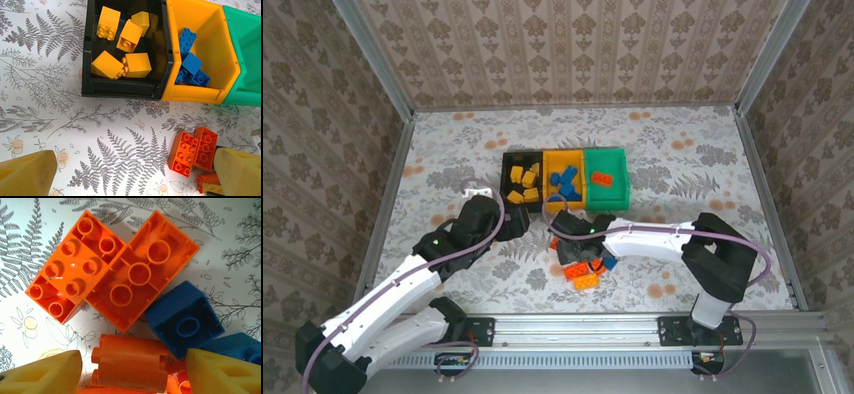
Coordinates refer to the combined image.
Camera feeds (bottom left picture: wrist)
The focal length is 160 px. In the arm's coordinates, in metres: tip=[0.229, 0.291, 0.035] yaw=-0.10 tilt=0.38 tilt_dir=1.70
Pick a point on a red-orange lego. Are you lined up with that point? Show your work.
Red-orange lego: pixel (130, 361)
Where the gripper would land: (133, 356)
Error right in the image: about -0.001 m
Error up in the image: about 0.000 m
Image right, in the arm's axes = (cos(yaw), sin(yaw)) = (cos(-0.10), sin(-0.10)) = (0.995, -0.100)
Image up, in the arm's axes = (-sin(yaw), cos(yaw)) = (0.100, 0.995)
Move = error right * image right + error up * image up = -0.001 * (0.995, -0.100) + 0.000 * (0.100, 0.995) = (-0.001, 0.000) m
Goal = tip + move = (0.229, 0.291) + (-0.001, 0.000) = (0.228, 0.291) m
Length of the move = sqrt((-0.001)^2 + 0.000^2) = 0.001 m
Lined up (within 0.02 m)? 0.001 < 0.02, so yes
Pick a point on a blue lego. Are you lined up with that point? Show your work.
Blue lego: pixel (185, 320)
Where the gripper would land: (133, 356)
Error right in the image: about 0.030 m
Error up in the image: about 0.020 m
Image right, in the arm's axes = (cos(yaw), sin(yaw)) = (cos(-0.10), sin(-0.10)) = (0.995, -0.100)
Image up, in the arm's axes = (-sin(yaw), cos(yaw)) = (0.100, 0.995)
Move = error right * image right + error up * image up = 0.030 * (0.995, -0.100) + 0.020 * (0.100, 0.995) = (0.032, 0.017) m
Goal = tip + move = (0.229, 0.291) + (0.032, 0.017) = (0.261, 0.308) m
Length of the move = sqrt(0.032^2 + 0.017^2) = 0.036 m
Lined up (within 0.02 m)? 0.036 >= 0.02, so no
